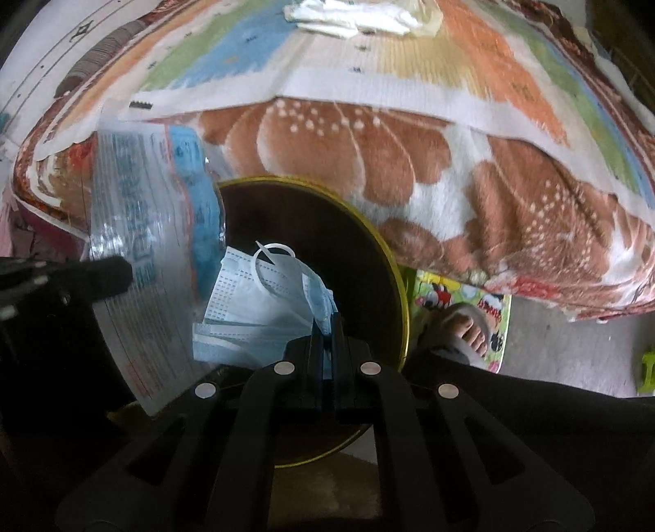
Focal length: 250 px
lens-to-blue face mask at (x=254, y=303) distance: 134 mm
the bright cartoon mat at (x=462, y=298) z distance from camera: 410 mm
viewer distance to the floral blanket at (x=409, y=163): 164 mm
